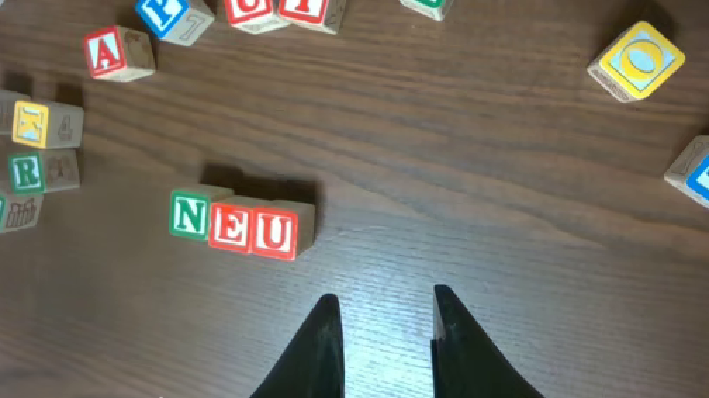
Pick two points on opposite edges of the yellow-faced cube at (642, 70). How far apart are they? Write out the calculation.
Physical size: about 3.1 cm
Opposite edges: (615, 42), (658, 86)
Apparent size = sqrt((658 - 615)^2 + (86 - 42)^2) = 62 px
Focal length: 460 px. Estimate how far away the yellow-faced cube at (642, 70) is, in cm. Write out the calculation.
Depth = focal length * physical size / apparent size = 460 * 3.1 / 62 = 23.0 cm
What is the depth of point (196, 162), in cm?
32.7
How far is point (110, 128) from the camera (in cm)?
34.2
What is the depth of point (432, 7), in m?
0.252
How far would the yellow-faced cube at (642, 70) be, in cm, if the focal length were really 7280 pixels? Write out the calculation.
Depth = focal length * physical size / apparent size = 7280 * 3.1 / 62 = 364.0 cm
